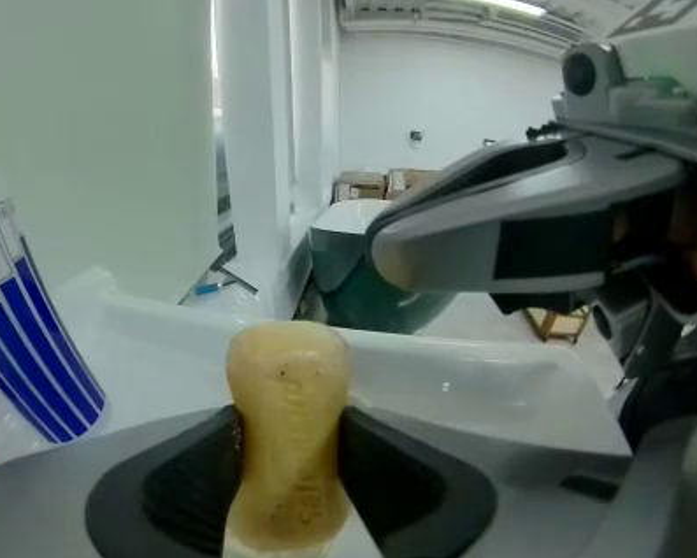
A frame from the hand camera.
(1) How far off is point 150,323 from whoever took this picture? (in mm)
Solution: 206 millimeters
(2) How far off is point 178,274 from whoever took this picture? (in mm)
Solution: 724 millimeters
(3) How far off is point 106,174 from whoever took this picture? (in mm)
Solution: 385 millimeters
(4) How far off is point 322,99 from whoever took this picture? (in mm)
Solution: 1735 millimeters
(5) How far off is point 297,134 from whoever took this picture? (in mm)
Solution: 1805 millimeters
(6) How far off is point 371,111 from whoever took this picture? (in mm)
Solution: 3634 millimeters
